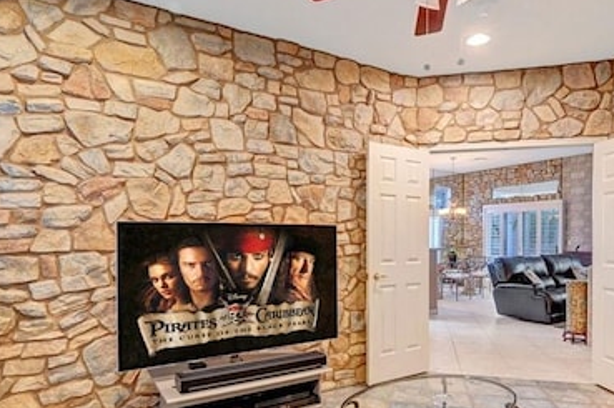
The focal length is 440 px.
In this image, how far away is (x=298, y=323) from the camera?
9.53 feet

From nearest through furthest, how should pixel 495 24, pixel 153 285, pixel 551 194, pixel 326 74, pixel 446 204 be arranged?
1. pixel 153 285
2. pixel 495 24
3. pixel 326 74
4. pixel 551 194
5. pixel 446 204

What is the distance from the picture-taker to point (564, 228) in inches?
340

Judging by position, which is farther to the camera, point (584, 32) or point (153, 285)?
point (584, 32)

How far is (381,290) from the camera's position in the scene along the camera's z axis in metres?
3.69

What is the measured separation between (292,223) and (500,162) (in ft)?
23.9

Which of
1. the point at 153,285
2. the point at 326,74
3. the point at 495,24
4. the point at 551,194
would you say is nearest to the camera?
the point at 153,285

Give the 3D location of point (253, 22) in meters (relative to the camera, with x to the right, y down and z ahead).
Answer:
(-0.36, -1.23, 3.16)

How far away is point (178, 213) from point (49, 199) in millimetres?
740

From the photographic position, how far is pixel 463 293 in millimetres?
9280

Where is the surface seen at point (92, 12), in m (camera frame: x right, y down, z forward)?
(-1.30, -1.14, 2.79)

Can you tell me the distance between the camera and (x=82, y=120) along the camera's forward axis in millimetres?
2688

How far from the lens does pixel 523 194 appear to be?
9431 mm

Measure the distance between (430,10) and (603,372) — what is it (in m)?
3.24

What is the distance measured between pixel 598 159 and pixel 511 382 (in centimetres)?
204

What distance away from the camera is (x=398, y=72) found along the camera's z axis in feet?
13.2

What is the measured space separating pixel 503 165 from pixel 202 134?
8.20m

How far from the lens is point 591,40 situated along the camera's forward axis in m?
3.36

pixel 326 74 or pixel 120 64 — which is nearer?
pixel 120 64

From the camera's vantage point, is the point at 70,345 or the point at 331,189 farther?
the point at 331,189

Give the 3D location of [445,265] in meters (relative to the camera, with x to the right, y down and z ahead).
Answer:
(3.17, 1.44, 9.84)

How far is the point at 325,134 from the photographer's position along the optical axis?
364cm

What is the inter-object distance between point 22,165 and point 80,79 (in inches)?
24.2
